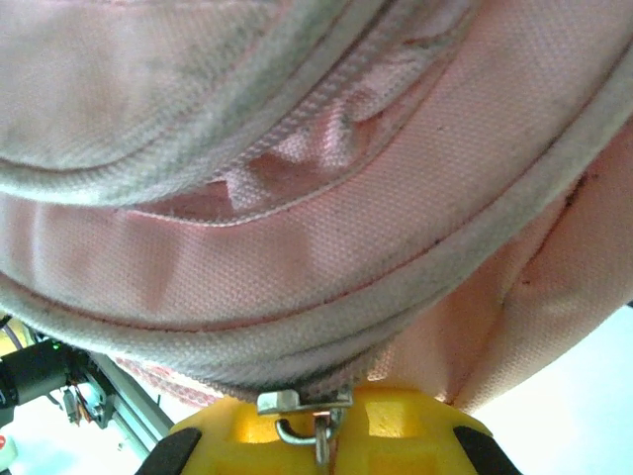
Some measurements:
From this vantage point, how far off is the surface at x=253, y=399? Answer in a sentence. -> I'd estimate 0.074 m.
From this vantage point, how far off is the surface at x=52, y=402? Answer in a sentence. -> I'd estimate 0.573 m.
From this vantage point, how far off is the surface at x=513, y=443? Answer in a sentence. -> I'd estimate 0.185 m.
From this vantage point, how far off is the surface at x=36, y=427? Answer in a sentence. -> I'd estimate 0.654 m.
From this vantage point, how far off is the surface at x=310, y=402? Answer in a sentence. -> I'd estimate 0.072 m.
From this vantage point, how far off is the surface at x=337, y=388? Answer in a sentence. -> I'd estimate 0.076 m.
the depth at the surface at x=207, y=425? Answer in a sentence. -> The surface at x=207, y=425 sits about 0.065 m away.
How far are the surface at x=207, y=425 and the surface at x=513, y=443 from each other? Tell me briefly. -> 0.177 m or so.
